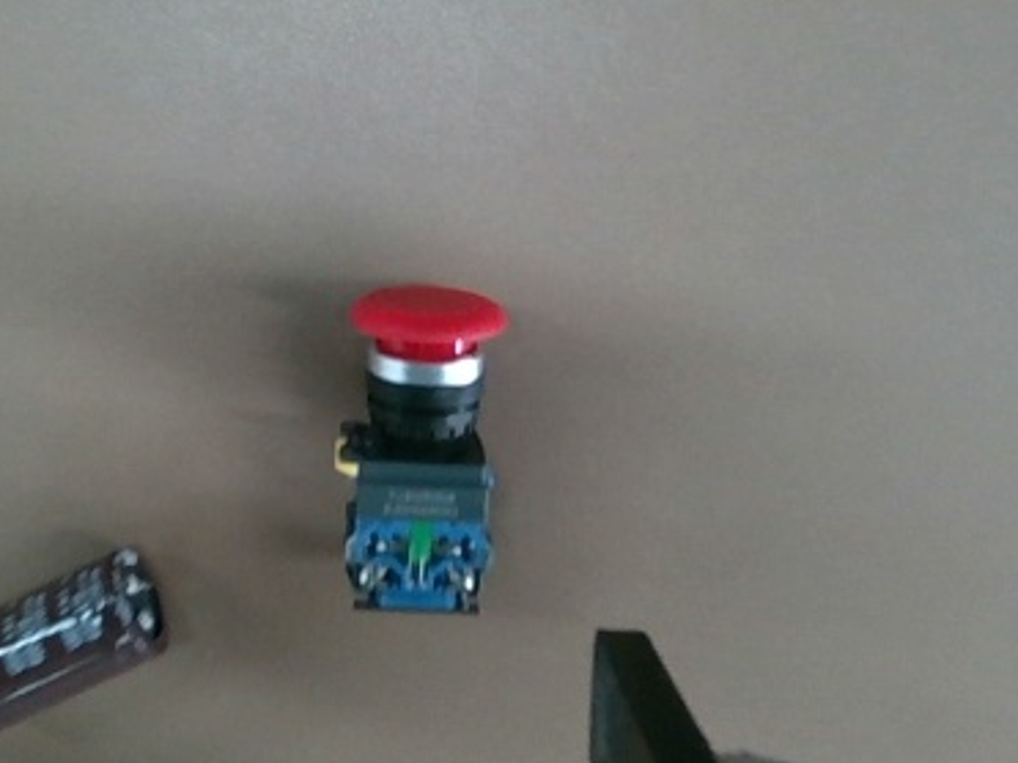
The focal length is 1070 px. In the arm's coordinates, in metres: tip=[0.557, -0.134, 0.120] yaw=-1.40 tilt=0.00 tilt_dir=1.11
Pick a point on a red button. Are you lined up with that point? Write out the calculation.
Red button: at (429, 432)
Going straight down, the gripper lands at: (319, 437)
Gap right in the picture ≈ 0.028 m
Gap up in the picture ≈ 0.007 m
Picture right, in the arm's axes = (cos(yaw), sin(yaw)) = (cos(-1.40), sin(-1.40)) = (0.170, -0.985)
Picture up, in the arm's axes = (-sin(yaw), cos(yaw)) = (0.985, 0.170)
Move = gap right × picture right + gap up × picture up = 0.028 × (0.170, -0.985) + 0.007 × (0.985, 0.170) = (0.012, -0.026) m
Goal = tip + move = (0.557, -0.134) + (0.012, -0.026) = (0.569, -0.160) m
Distance to move = √(0.012² + (-0.026)²) = 0.029 m
Lined up (within 0.02 m)? 0.029 ≥ 0.02, so no
